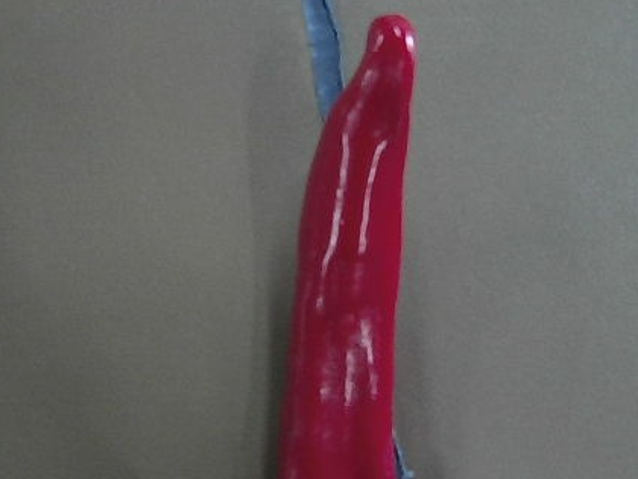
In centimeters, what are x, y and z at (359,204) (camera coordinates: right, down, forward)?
(0.9, -0.8, 15.5)

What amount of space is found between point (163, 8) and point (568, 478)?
163 mm

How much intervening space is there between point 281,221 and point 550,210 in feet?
0.24

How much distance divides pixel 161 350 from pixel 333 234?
0.180 feet

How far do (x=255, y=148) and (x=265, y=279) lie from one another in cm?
3.5

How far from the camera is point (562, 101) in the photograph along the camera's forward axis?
199mm

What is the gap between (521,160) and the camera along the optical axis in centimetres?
19.5

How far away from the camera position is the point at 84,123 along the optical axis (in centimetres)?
18.3

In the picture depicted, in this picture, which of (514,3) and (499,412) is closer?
(499,412)

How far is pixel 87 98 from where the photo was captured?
0.606 ft

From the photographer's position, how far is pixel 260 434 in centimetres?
17.5

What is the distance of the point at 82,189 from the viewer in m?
0.18

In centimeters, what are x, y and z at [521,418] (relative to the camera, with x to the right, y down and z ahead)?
(5.2, 4.6, 18.2)

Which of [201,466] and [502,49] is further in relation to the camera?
[502,49]

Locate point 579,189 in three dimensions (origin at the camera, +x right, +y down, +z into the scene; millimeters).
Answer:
(71, -14, 195)

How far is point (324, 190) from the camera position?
0.16 meters

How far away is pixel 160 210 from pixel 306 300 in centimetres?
4.9

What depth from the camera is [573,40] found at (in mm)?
203

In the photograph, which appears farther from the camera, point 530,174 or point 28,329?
point 530,174

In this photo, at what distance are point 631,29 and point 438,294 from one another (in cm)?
9.7

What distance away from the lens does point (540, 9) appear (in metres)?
0.20
